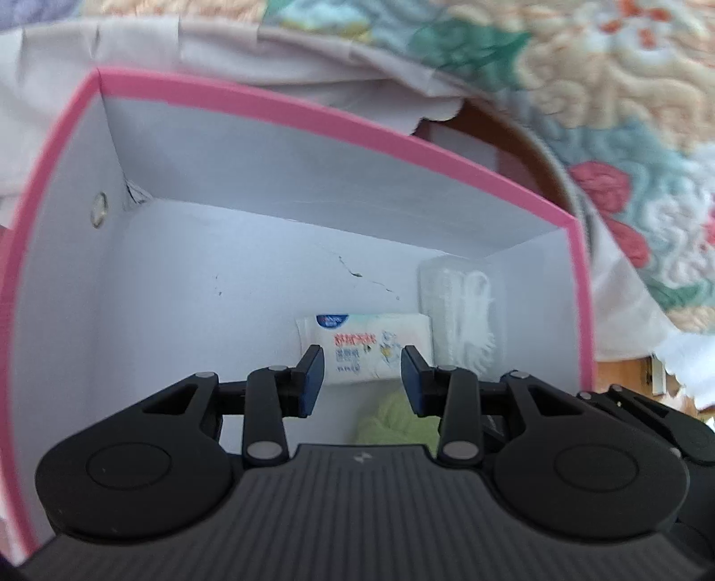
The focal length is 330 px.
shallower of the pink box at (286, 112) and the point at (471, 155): pink box at (286, 112)
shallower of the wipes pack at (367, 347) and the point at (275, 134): point at (275, 134)
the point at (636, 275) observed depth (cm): 19.8
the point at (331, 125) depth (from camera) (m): 0.129
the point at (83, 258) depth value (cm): 12.3
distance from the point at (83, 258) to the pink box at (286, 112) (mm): 121
